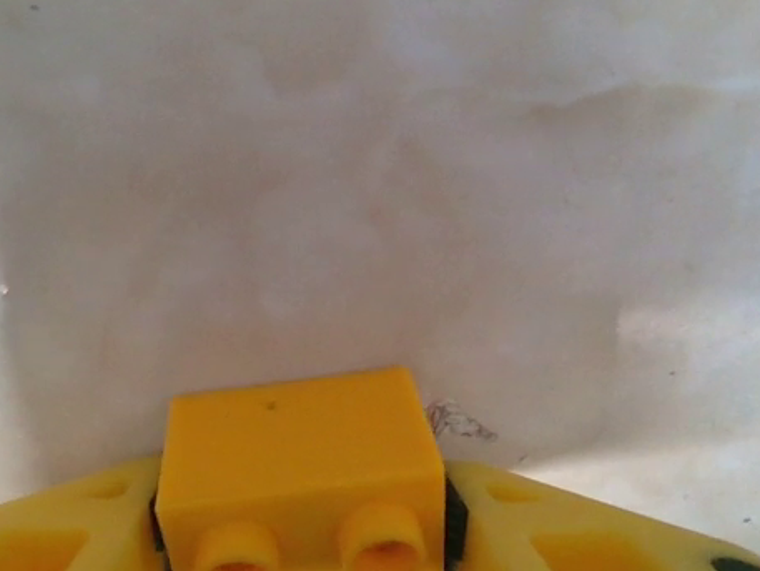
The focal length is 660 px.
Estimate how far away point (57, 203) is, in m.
0.073
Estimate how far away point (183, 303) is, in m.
0.080
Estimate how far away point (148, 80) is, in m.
0.068
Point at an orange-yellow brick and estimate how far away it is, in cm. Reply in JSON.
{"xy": [303, 486], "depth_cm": 7.2}
